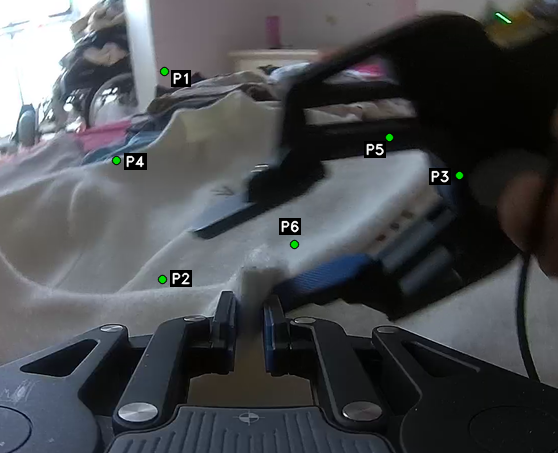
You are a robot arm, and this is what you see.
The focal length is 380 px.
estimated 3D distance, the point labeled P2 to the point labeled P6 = 9.6 centimeters
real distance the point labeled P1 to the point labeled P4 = 147.1 centimeters
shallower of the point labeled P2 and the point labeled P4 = The point labeled P2
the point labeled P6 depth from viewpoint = 27.4 centimeters
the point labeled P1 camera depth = 166.0 centimeters
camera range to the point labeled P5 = 13.3 centimeters
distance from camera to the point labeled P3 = 13.6 centimeters
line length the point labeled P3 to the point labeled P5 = 3.3 centimeters
